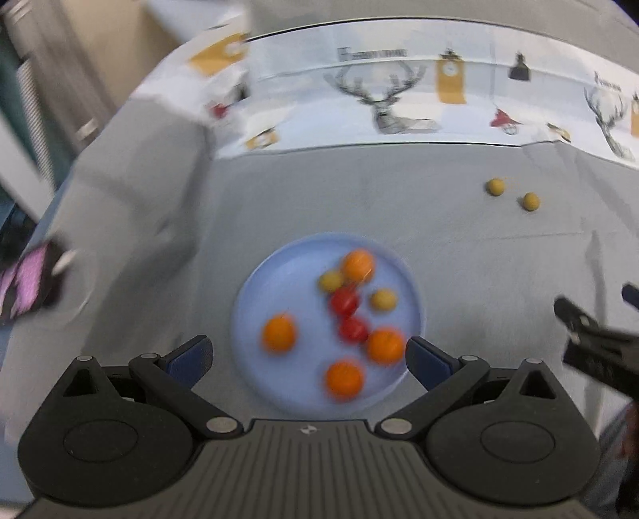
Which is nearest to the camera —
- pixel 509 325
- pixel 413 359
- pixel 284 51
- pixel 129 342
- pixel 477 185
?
pixel 413 359

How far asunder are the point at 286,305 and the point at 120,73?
89.2 centimetres

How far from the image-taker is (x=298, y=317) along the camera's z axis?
315 millimetres

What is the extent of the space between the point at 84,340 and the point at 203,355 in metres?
0.165

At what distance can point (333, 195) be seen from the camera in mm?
411

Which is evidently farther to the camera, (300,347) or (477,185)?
(477,185)

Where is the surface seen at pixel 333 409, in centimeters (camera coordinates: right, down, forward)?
(2.1, 13.7, 26.4)

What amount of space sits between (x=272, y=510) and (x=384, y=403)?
25.6 cm

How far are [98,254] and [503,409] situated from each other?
31.4 cm

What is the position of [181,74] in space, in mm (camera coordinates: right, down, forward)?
(-219, -324, 386)

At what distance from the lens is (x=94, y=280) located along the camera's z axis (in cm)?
21.8

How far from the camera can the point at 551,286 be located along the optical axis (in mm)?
284

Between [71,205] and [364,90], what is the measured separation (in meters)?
0.532

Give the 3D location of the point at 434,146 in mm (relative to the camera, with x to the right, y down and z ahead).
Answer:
(204, -202, 437)

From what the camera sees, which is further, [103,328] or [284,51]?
[284,51]

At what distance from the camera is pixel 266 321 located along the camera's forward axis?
314mm

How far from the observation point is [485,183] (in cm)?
38.1

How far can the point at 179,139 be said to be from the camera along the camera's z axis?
0.353m

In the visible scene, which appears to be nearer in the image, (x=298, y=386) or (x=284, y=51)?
(x=298, y=386)

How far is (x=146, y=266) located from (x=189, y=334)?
9.7cm

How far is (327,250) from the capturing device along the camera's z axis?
34.5cm

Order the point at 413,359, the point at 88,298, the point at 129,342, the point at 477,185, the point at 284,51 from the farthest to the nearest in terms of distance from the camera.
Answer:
1. the point at 284,51
2. the point at 477,185
3. the point at 129,342
4. the point at 88,298
5. the point at 413,359

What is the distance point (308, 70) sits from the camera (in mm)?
478
